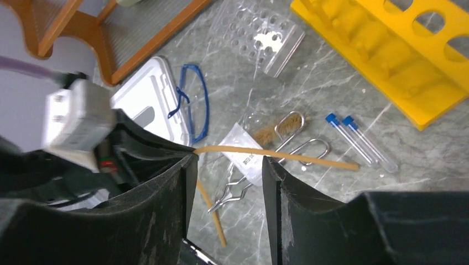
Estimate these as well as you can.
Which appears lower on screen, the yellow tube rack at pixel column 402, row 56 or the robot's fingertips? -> the robot's fingertips
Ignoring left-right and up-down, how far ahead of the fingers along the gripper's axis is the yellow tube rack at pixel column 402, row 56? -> 6.1 in
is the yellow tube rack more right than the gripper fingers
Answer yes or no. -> yes
